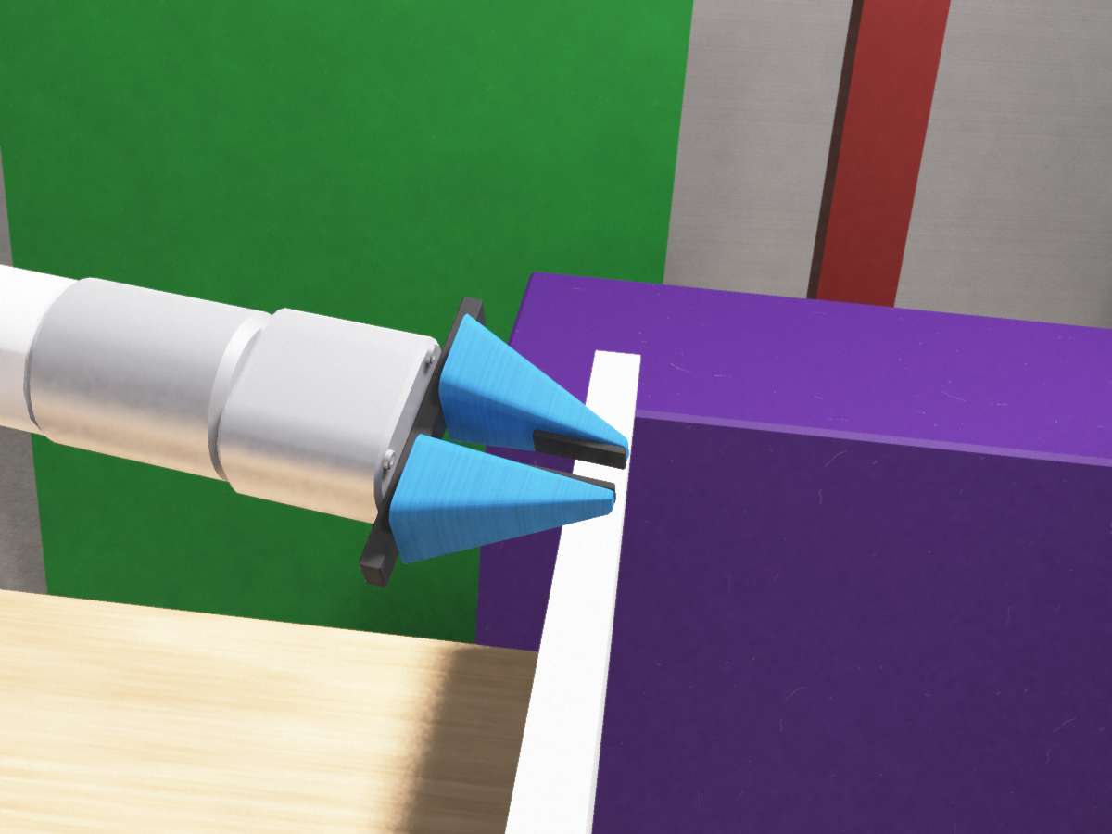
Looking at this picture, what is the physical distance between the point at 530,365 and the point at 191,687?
1.124 ft

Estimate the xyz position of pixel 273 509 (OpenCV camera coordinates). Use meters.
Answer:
(-0.305, 0.100, 1.550)

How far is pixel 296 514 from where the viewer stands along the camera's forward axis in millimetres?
1551

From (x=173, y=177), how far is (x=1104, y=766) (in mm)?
983

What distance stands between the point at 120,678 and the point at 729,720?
0.573m

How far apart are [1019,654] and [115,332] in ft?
2.751

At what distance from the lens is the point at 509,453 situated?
1027 mm

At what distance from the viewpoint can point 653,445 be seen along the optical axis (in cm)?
101.2

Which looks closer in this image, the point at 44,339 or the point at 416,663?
the point at 44,339

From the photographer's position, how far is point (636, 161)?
1344 millimetres

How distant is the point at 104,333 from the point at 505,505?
0.391ft

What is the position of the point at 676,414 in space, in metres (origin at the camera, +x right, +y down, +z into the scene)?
(0.085, -0.002, 1.004)

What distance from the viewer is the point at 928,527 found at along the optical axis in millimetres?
1019

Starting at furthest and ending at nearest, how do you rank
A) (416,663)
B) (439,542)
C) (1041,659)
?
(1041,659) > (416,663) > (439,542)

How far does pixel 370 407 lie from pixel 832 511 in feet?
2.281

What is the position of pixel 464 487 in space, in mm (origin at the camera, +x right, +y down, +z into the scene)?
(-23, 18, 367)

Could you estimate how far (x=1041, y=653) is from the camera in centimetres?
105.6

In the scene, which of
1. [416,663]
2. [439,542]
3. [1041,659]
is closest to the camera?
[439,542]

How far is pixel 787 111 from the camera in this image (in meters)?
2.712

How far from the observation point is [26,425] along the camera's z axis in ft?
1.326

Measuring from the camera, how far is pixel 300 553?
157.2cm

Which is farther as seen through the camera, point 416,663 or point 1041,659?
point 1041,659
